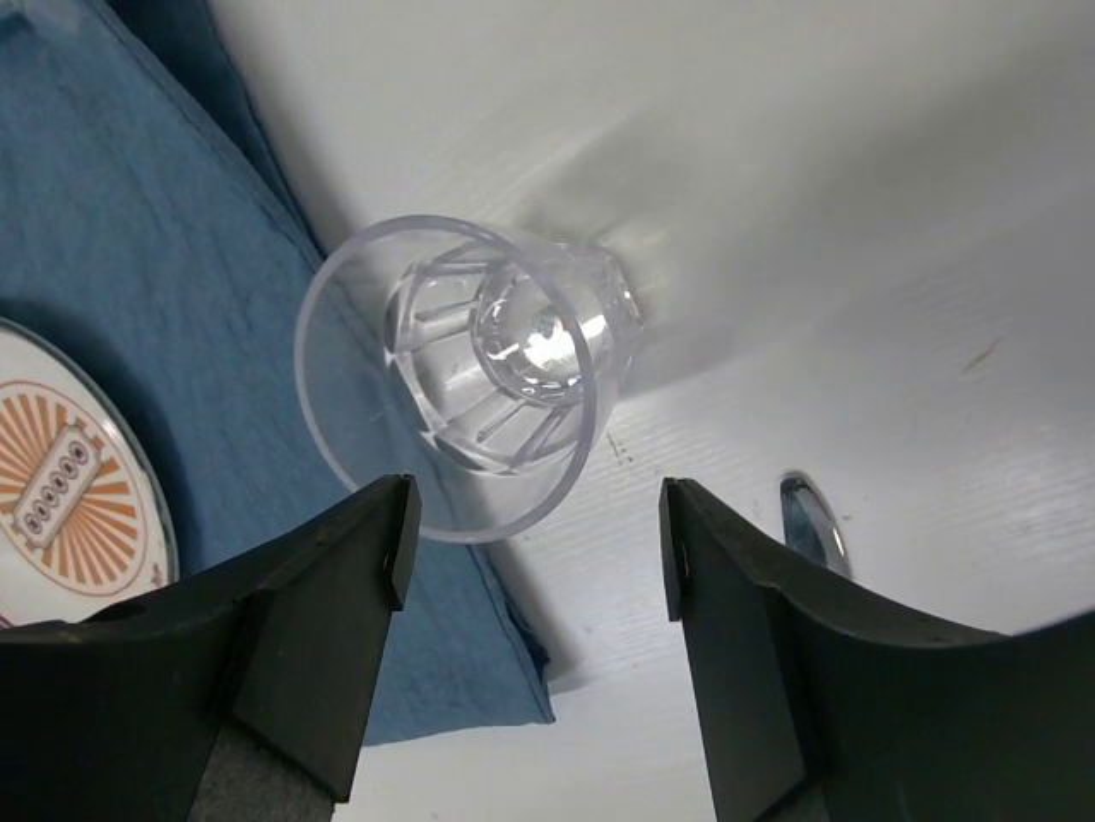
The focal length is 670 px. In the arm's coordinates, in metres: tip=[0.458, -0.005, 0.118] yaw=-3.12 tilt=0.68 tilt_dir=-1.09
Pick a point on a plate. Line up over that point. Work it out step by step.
Plate: pixel (86, 523)
Going straight down, the gripper lands at: (645, 387)
Error right in the picture ≈ -0.299 m
Error up in the picture ≈ -0.097 m
Picture right, in the arm's axes = (cos(yaw), sin(yaw)) = (cos(-3.12), sin(-3.12)) = (-1.000, -0.022)
Picture up, in the arm's axes = (-sin(yaw), cos(yaw)) = (0.022, -1.000)
Move = error right * picture right + error up * picture up = -0.299 * (-1.000, -0.022) + (-0.097) * (0.022, -1.000) = (0.297, 0.104) m
Goal = tip + move = (0.458, -0.005) + (0.297, 0.104) = (0.755, 0.099) m
Length of the move = sqrt(0.297^2 + 0.104^2) = 0.315 m
Lined up already (within 0.02 m)? 0.315 >= 0.02, so no
